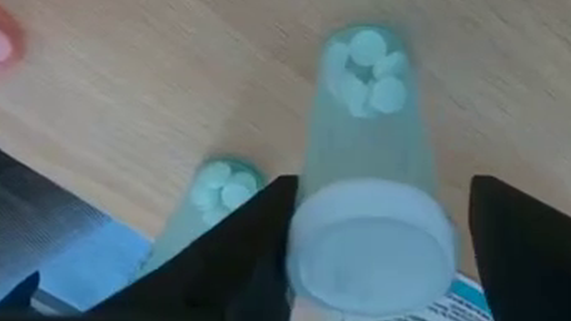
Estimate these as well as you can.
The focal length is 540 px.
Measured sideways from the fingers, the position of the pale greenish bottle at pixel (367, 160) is 0.7 centimetres left.
